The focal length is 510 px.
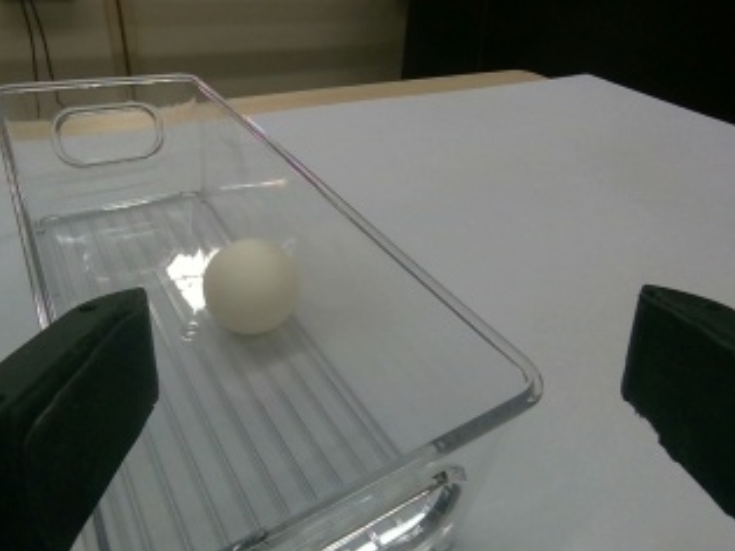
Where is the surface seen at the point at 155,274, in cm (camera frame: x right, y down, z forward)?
(-10.7, -0.1, 25.0)

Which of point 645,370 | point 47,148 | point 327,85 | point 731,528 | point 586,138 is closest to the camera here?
point 645,370

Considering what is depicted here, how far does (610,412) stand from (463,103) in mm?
379

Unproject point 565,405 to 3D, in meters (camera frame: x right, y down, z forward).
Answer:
(0.083, 0.055, 0.218)

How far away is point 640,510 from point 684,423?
12.7 centimetres

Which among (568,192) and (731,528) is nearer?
(731,528)

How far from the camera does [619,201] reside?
1.247ft

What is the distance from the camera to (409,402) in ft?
0.650

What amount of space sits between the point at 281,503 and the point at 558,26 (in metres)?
1.318

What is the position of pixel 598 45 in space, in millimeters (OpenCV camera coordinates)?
(499, -499, 1123)

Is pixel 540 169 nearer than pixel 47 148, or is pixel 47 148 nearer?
pixel 47 148

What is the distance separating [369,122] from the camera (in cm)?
44.9

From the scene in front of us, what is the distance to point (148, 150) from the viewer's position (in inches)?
11.30

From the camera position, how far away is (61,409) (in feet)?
0.194

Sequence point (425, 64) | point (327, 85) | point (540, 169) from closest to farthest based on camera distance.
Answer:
point (540, 169)
point (425, 64)
point (327, 85)

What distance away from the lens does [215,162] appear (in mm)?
276

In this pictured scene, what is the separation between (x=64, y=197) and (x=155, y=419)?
0.547 ft

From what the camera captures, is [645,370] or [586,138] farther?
[586,138]

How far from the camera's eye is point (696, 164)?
459 mm

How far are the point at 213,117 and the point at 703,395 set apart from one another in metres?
0.245

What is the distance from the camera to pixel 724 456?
0.075 m

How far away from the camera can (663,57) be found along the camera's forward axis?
999mm

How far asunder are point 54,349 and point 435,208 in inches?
11.54
